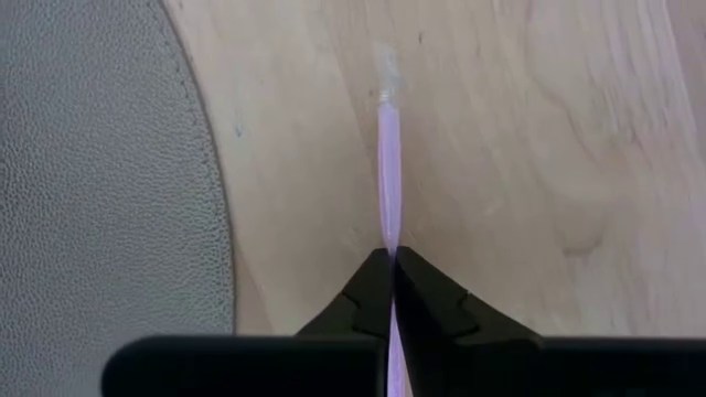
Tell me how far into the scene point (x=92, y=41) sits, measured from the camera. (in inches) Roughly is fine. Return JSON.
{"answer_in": 4}

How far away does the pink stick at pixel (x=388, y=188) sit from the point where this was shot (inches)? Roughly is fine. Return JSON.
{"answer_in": 4}

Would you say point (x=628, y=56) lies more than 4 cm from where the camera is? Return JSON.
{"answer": true}

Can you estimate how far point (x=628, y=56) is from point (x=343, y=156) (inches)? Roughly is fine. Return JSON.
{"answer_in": 3}

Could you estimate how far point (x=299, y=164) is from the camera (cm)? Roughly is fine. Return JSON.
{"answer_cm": 10}

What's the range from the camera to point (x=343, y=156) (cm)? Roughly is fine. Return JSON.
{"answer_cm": 10}

